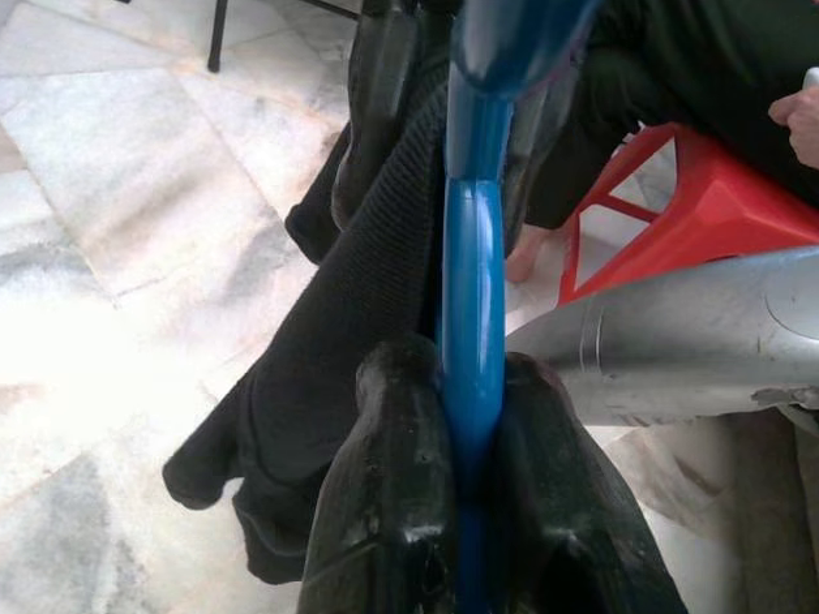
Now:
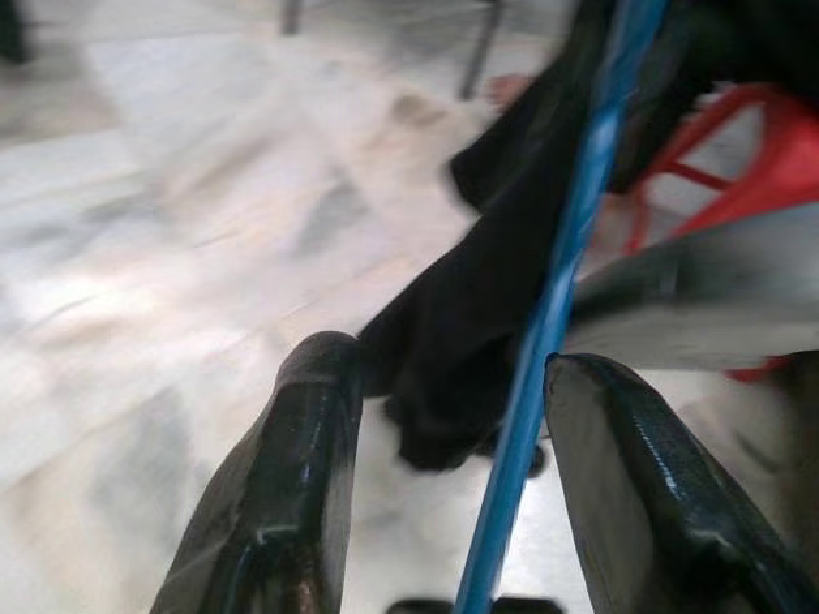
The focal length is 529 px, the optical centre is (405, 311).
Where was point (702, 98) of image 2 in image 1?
[628, 137]
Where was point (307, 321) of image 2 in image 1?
[235, 373]
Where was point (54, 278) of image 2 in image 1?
out of view
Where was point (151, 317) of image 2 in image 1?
[64, 376]
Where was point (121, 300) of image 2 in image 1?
[29, 359]
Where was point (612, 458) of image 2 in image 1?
on the gripper
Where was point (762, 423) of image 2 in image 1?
[700, 447]
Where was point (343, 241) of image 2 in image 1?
[276, 284]
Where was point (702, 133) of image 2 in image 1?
[627, 168]
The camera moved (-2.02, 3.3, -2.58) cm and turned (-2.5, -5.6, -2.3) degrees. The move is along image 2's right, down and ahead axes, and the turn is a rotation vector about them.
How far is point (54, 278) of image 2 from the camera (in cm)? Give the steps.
In image 1: out of view, so can't triangulate
Depth ≈ 86.3 cm
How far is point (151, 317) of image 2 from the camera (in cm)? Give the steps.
In image 1: (64, 376)
Lens distortion: small
Without the rotation = (64, 376) rotated by (2.5, 5.6, 2.3) degrees = (132, 338)
Parallax in y = 338 - 317 = 21 px
Pixels from centre = 338 - 311 = 27 px
Depth = (focal length · move down - pixels from centre · move ahead) / parallax = (529 · 3.3 - 27 · (-2.58)) / 21 = (1745.7 - (-69.66)) / 21 = 1815.36 / 21 = 86.4 cm
